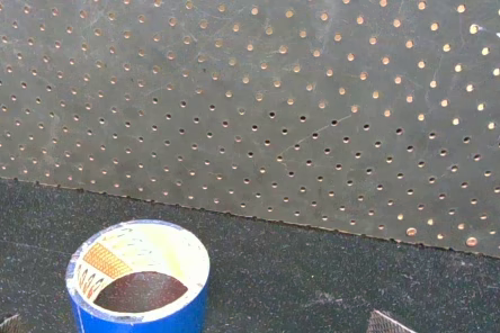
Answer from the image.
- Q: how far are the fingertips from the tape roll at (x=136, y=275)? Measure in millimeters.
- The fingertips are 196 mm from the tape roll at (x=136, y=275).
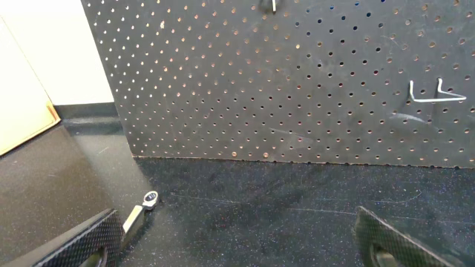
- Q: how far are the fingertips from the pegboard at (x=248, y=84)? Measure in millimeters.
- The fingertips are 265 mm from the pegboard at (x=248, y=84).
